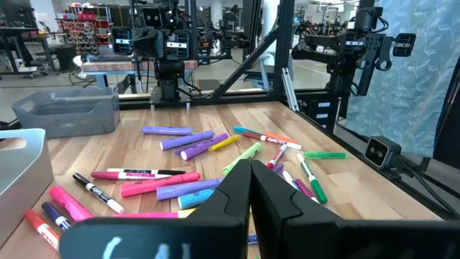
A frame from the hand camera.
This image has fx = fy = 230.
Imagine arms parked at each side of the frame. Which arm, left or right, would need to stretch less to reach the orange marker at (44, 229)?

left

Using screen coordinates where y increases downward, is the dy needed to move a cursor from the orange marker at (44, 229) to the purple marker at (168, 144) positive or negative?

negative

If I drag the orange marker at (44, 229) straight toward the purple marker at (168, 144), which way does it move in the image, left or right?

right

